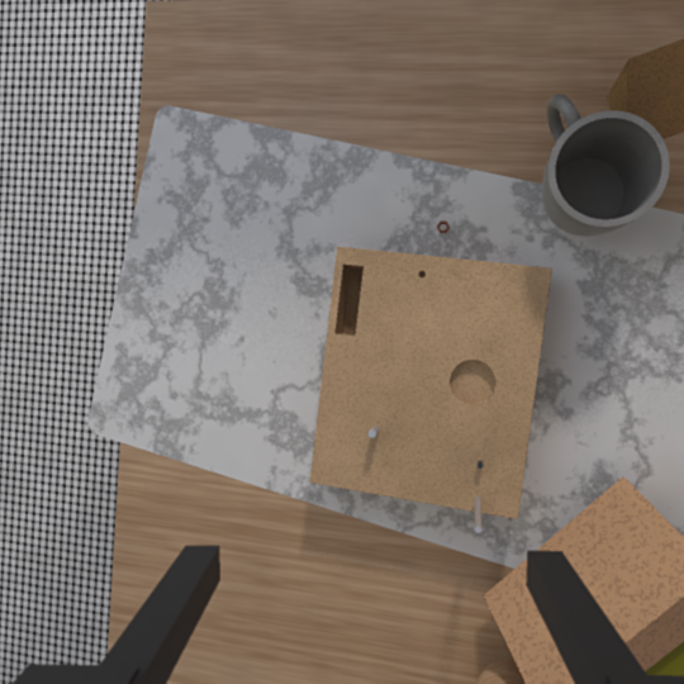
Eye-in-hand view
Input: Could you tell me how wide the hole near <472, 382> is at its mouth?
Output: 3.5cm
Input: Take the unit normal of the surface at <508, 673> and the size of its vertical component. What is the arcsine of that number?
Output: 11°
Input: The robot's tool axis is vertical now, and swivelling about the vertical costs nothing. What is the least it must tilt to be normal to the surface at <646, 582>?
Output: 59°
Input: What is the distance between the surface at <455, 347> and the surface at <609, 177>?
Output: 18.4cm
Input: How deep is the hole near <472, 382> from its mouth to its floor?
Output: 0.7cm
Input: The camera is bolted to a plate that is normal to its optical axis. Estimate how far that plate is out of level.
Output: 13°
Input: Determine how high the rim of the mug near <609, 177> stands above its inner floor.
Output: 7.7cm
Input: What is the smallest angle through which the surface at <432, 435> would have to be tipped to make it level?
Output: 0°
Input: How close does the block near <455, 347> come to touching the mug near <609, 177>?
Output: 3.1cm
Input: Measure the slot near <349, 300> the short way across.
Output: 1.7cm
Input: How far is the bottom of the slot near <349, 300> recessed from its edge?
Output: 3.2cm
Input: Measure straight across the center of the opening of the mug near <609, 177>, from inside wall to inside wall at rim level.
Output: 6.8cm
